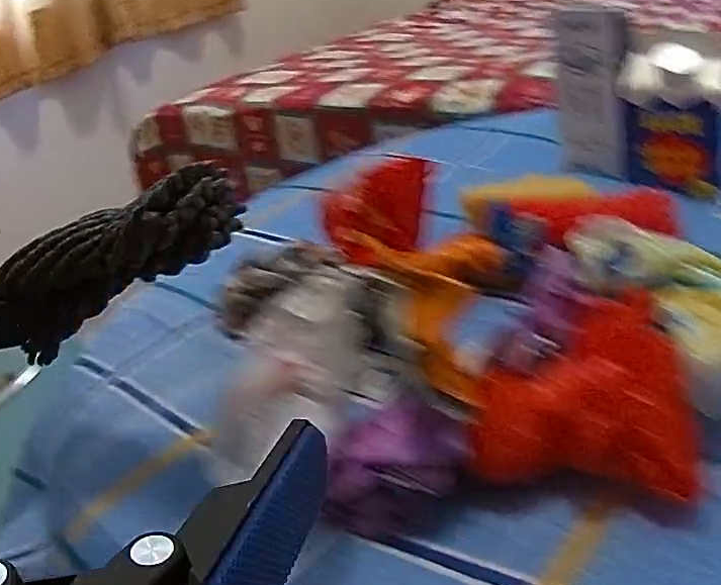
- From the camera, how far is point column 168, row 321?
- approximately 35.1 cm
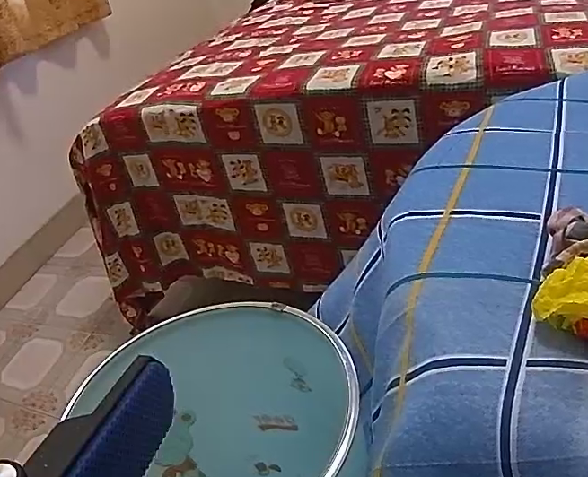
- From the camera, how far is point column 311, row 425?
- approximately 45.7 cm
